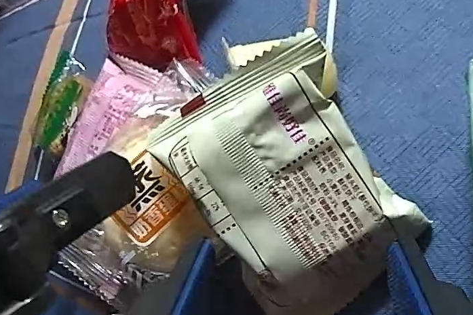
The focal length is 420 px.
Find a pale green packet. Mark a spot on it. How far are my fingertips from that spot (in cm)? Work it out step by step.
Where the fingertips would meet: at (300, 249), depth ≈ 12.9 cm
Pale green packet: at (265, 154), depth ≈ 11.3 cm
Ahead = object depth − fingertip depth = 11.3 − 12.9 = -1.6 cm
Right of the fingertips ≈ -1.0 cm
Down from the fingertips ≈ -3.1 cm
Total distance = √(ahead² + right² + down²) = √((-1.6)² + (-1.0)² + (-3.1)²) = 3.6 cm
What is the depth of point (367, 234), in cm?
11.6
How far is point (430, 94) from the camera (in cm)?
15.3
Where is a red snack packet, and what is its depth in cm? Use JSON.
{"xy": [152, 31], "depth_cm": 19.4}
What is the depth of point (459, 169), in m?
0.140
